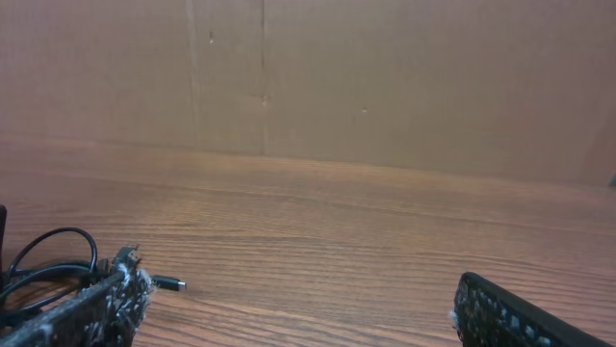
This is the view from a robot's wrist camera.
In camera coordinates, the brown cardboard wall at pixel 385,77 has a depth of 56.4 centimeters.
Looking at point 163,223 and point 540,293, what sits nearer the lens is point 540,293.
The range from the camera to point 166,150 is 65.6 centimeters.
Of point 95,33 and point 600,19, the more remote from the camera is point 95,33.
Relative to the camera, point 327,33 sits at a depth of 54.8 centimeters.
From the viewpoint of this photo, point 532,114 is 55.4 centimeters away.
